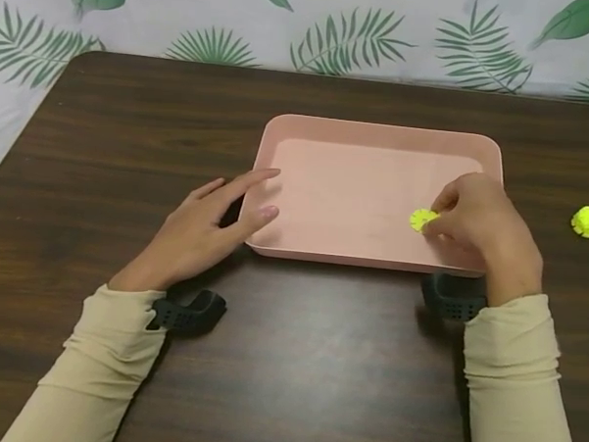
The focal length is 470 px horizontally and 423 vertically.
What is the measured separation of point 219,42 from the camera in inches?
24.55

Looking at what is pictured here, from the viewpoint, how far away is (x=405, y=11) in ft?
1.788

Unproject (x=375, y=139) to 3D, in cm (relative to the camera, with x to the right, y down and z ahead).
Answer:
(10.3, -11.4, 57.5)

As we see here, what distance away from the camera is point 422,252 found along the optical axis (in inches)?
19.21

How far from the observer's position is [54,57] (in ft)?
2.102

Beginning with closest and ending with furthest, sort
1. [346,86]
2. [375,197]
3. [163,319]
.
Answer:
[163,319], [375,197], [346,86]

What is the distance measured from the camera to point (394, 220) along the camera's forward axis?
514 mm

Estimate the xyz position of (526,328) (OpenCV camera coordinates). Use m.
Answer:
(0.178, 0.091, 0.348)

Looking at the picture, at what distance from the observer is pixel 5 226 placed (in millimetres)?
542

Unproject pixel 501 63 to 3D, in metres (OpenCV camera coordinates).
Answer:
(0.282, -0.239, 0.588)

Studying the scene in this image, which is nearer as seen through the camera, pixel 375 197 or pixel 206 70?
pixel 375 197

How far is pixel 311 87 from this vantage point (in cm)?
64.8

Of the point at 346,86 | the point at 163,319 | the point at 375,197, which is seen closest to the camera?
the point at 163,319

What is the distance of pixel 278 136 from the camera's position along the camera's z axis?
575 millimetres

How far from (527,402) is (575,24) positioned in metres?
0.496

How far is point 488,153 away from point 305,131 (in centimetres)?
22.5

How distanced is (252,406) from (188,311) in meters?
0.106

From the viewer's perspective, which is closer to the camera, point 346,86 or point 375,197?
point 375,197

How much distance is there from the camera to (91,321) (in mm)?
423

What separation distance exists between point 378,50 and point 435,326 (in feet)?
1.297

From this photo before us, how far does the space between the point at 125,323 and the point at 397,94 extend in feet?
1.518

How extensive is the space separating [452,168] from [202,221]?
0.299 m
